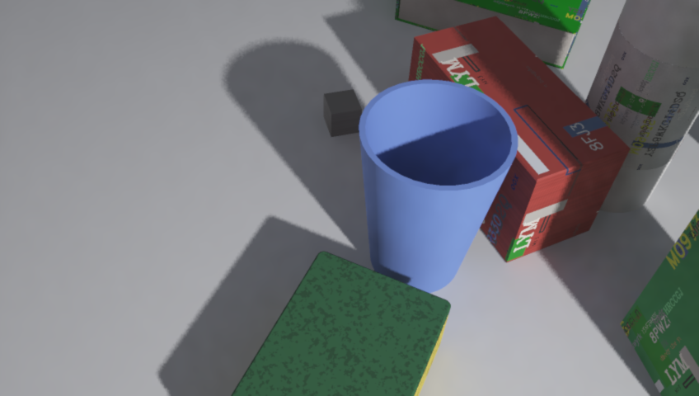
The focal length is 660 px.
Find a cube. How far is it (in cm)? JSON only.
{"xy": [342, 112], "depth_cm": 44.1}
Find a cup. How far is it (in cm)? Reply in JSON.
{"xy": [433, 153], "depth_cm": 36.8}
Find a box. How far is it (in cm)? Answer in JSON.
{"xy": [548, 129], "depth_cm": 36.1}
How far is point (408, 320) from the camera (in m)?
0.319
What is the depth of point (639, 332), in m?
0.350
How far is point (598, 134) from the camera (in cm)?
36.0
